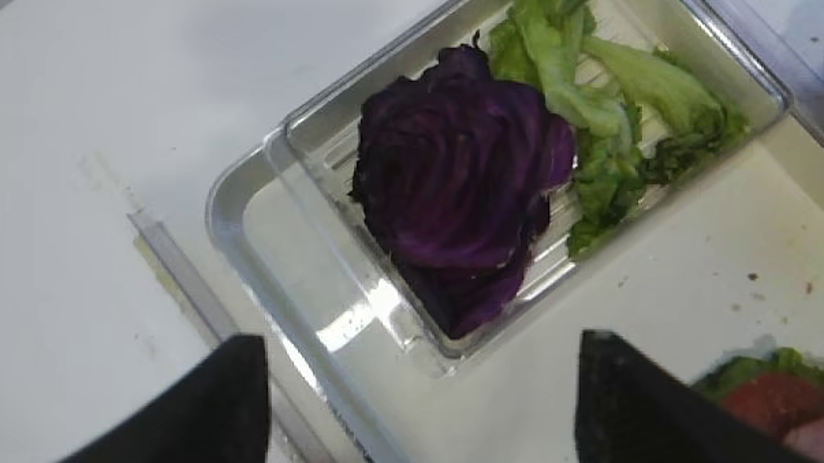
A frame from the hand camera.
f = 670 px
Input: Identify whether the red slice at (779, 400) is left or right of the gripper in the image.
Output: Hmm, right.
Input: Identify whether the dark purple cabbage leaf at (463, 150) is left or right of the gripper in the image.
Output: Hmm, right.
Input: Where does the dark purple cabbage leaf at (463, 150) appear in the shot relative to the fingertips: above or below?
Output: In the shot, the dark purple cabbage leaf at (463, 150) is above the fingertips.
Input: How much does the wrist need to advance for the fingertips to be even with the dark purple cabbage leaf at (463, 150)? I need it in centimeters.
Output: Close to 18.5 cm.
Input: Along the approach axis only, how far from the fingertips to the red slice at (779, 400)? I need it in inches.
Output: 5.4 in along the approach axis.
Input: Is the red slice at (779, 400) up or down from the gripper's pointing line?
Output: Shift down.
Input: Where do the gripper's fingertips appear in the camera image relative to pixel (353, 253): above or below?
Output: In the camera image, the gripper's fingertips are below pixel (353, 253).
